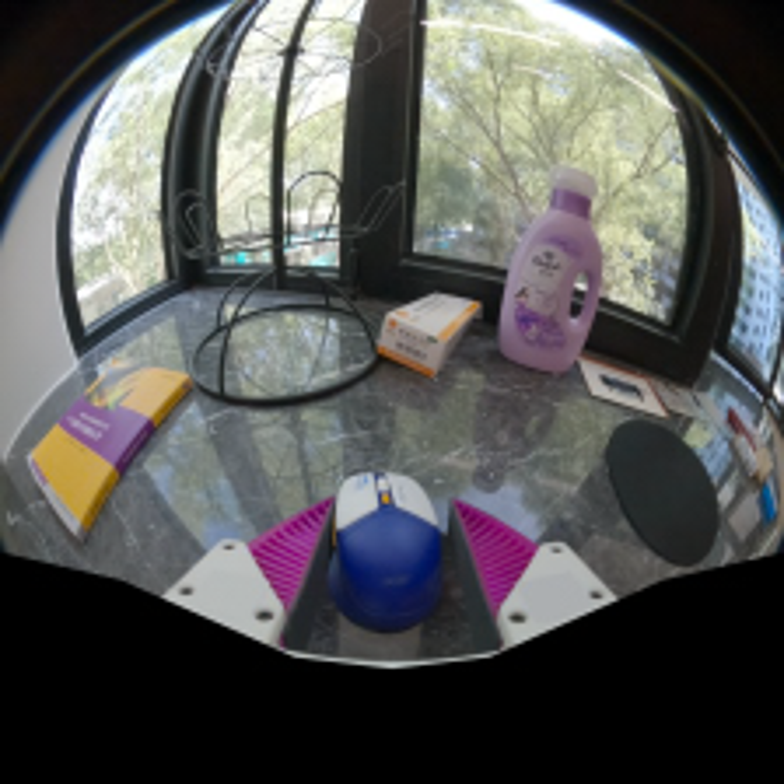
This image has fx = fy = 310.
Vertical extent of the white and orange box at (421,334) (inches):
2
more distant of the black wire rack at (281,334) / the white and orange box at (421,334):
black wire rack
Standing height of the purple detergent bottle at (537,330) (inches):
10
